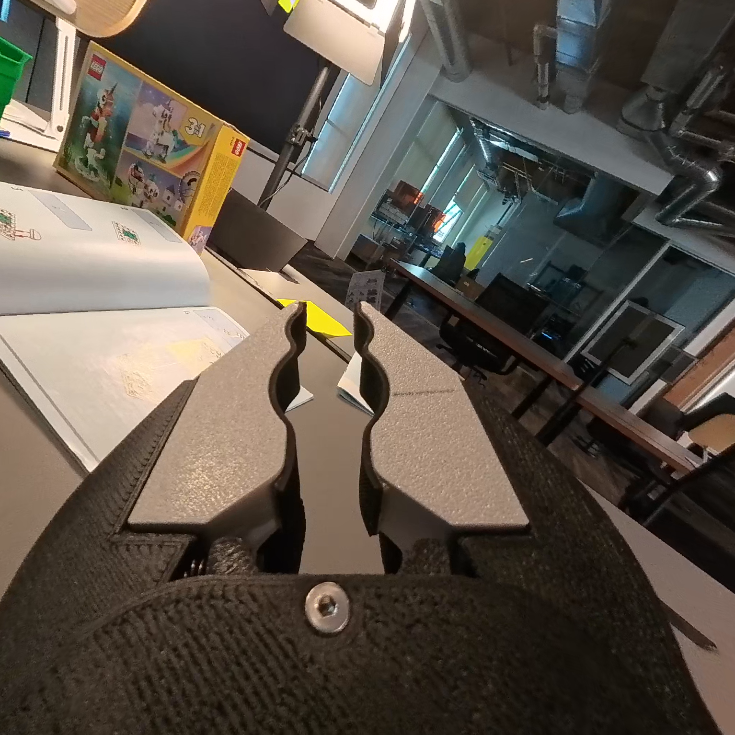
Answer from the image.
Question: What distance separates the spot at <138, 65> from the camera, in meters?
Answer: 1.313

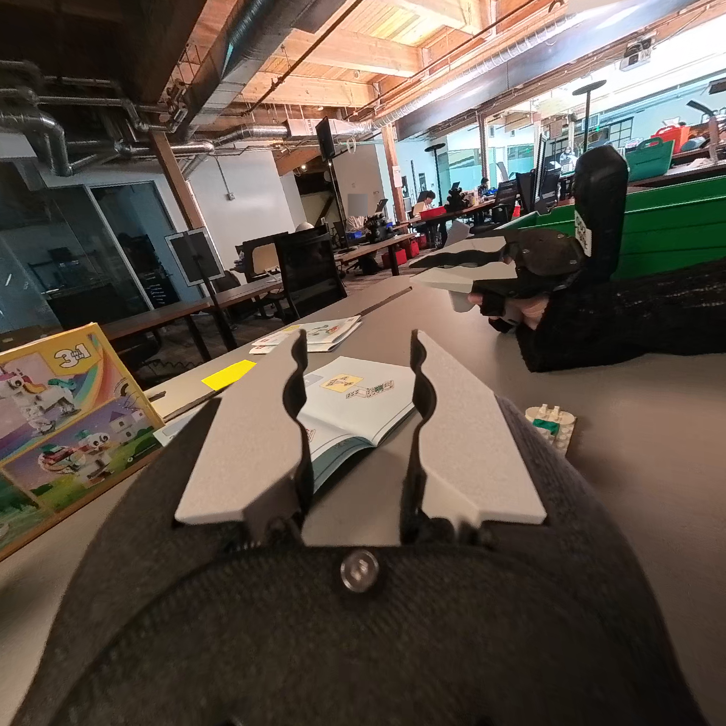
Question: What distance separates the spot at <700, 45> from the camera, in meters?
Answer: 4.322

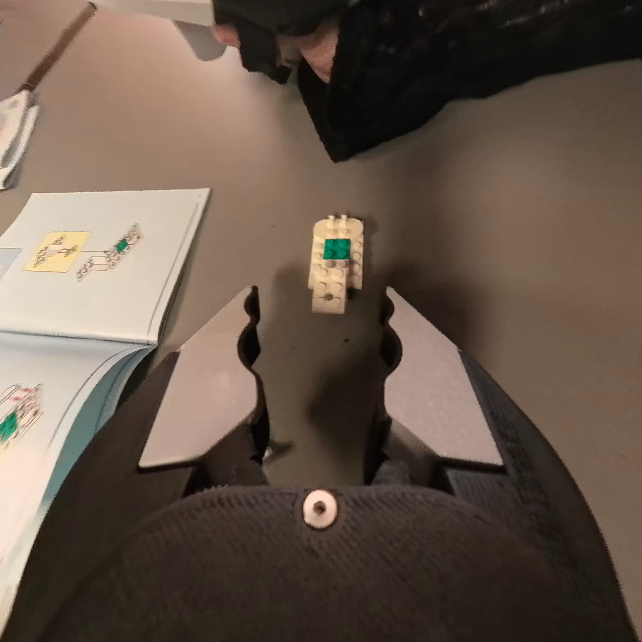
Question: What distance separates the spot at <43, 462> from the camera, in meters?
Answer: 0.123

